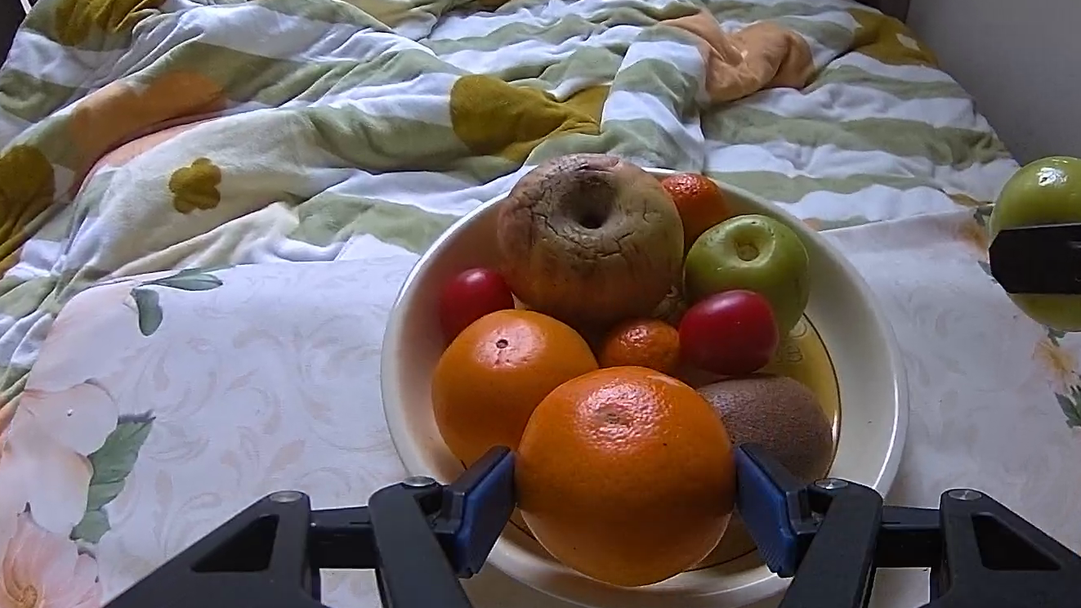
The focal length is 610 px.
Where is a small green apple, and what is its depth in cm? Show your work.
Pixel: (748, 266)
Endpoints: (700, 237), (803, 311)
Span in the image = √((803 − 700)² + (311 − 237)²) = 127 px
Actual span ≈ 5.0 cm
Depth = focal length × actual span ÷ span in the image = 610 × 5.0 ÷ 127 = 24.0 cm
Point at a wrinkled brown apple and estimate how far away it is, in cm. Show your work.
Pixel: (591, 240)
Endpoints: (498, 244), (684, 244)
Span in the image = 684 − 498 = 186 px
Actual span ≈ 7.0 cm
Depth = focal length × actual span ÷ span in the image = 610 × 7.0 ÷ 186 = 23.0 cm
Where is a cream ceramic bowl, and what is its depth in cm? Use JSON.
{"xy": [868, 314], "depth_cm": 24.3}
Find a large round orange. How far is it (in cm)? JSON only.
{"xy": [625, 473], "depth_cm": 12.6}
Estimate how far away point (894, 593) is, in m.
0.198
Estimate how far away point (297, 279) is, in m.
0.273
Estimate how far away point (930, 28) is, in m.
1.075
